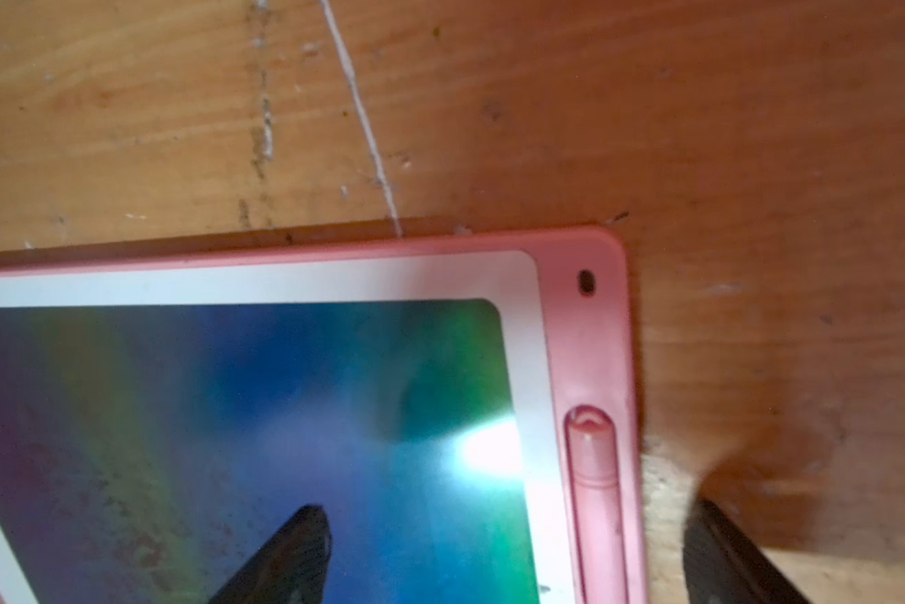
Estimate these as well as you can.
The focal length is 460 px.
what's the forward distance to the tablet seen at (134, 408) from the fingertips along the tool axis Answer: About 4.1 centimetres
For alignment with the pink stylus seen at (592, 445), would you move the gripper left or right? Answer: Right
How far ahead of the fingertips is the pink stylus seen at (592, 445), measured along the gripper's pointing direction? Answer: About 0.7 centimetres
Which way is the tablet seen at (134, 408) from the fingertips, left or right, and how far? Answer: 11.2 centimetres to the left
